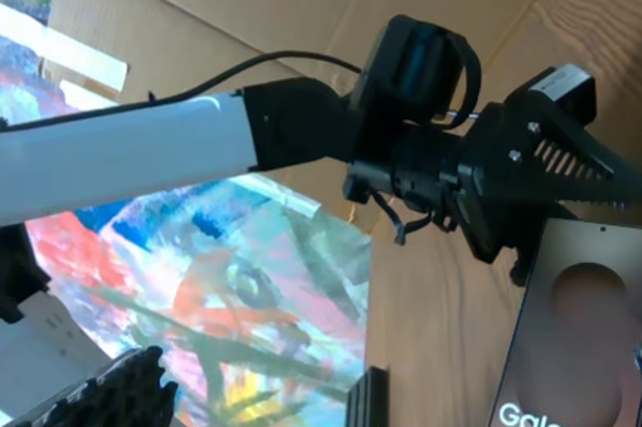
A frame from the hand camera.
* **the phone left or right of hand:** Right.
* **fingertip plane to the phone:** 115 mm.
